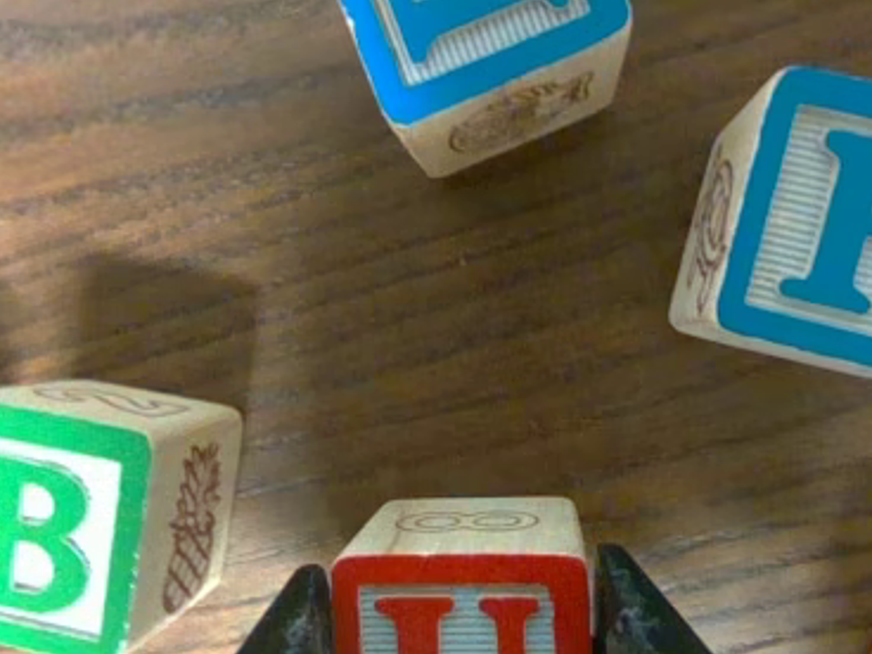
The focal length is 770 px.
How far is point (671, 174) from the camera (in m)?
0.115
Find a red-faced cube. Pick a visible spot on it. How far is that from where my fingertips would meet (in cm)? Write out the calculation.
Where the fingertips would meet: at (440, 629), depth: about 9.5 cm
Red-faced cube: at (463, 603), depth: about 8.4 cm
Ahead = object depth - fingertip depth = 8.4 - 9.5 = -1.1 cm
Right of the fingertips: about 0.2 cm
Down from the fingertips: about -0.7 cm
Distance = sqrt(ahead^2 + right^2 + down^2) = sqrt((-1.1)^2 + 0.2^2 + (-0.7)^2) = 1.3 cm
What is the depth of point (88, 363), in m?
0.127
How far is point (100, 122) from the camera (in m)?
0.126
